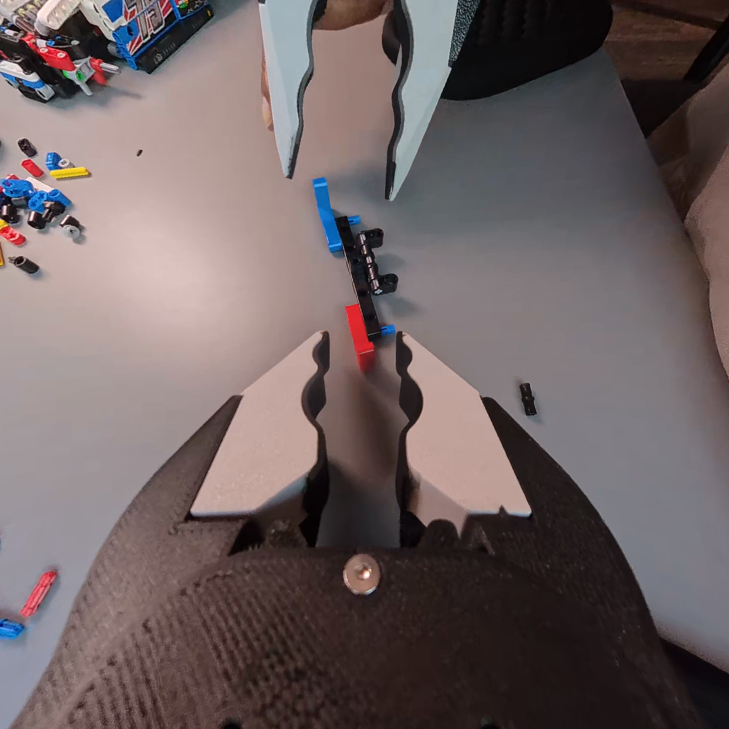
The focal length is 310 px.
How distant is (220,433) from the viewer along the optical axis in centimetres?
8.1

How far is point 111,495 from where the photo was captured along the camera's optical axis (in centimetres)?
14.4

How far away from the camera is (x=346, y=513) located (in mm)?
140

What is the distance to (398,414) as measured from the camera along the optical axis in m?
0.156

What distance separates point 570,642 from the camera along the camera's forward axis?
0.043 metres

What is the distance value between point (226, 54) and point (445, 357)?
1.069ft

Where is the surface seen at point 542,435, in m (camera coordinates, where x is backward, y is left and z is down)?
(-0.152, -0.088, 0.035)

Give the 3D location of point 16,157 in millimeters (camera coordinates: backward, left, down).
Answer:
(-223, 254, -151)

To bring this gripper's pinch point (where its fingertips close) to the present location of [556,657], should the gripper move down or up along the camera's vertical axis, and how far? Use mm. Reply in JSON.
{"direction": "down", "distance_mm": 54}

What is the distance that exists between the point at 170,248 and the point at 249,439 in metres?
0.175

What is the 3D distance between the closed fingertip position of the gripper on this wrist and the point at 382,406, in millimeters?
37

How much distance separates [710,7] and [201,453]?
119.84 inches

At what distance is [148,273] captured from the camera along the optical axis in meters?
0.188

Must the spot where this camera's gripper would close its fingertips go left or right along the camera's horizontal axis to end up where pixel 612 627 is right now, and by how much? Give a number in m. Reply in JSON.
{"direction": "right", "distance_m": 0.039}

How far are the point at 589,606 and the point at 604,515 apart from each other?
0.119 m

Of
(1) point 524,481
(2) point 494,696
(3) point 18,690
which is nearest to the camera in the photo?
(2) point 494,696

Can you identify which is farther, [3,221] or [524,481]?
[3,221]

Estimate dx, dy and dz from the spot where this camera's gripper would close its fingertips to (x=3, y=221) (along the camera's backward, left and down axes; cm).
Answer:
(-4.4, 23.3, -7.7)

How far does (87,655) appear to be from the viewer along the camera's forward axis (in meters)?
0.044

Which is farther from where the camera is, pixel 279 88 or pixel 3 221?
pixel 3 221

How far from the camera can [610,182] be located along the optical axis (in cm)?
20.9

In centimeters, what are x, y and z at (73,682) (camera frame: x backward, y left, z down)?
(-4.2, 4.0, 4.4)

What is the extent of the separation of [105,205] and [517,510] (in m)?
0.287

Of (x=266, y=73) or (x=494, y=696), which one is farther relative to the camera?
(x=266, y=73)

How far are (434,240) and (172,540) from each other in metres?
0.195

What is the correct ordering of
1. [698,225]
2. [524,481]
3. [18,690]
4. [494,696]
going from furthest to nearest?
[698,225] → [18,690] → [524,481] → [494,696]

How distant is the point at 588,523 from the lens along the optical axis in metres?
0.061
